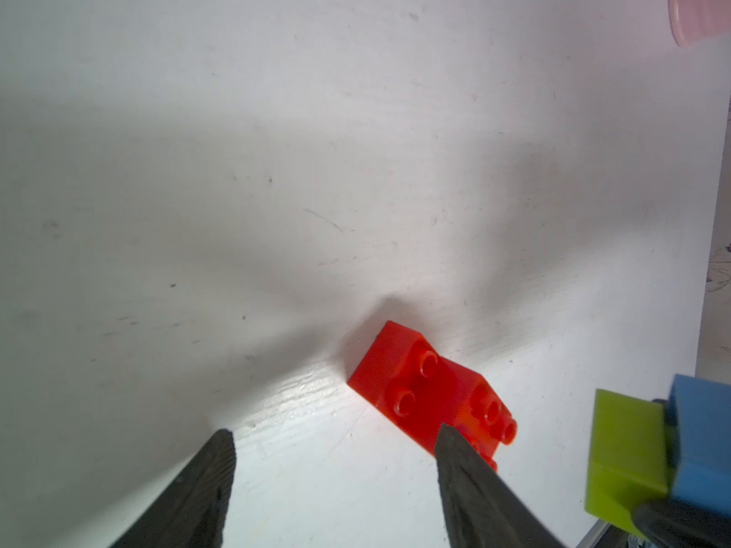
The camera is separated from the spot at pixel (271, 370) by 11 centimeters.
The spot at pixel (85, 295) and the spot at pixel (691, 424) sit about 19 centimeters from each other.
The spot at pixel (85, 295) sits 7 centimeters from the camera.
Between the spot at pixel (354, 518) and the spot at pixel (573, 302), the one lying at greater depth is the spot at pixel (573, 302).
The camera's distance to the spot at pixel (18, 377) comes out to 7 centimeters.
The distance of the spot at pixel (416, 434) from the spot at pixel (354, 518) is about 6 centimeters.
Seen from the camera, the spot at pixel (416, 434) lies at a depth of 11 centimeters.
The spot at pixel (691, 424) sits 11 centimeters from the camera.
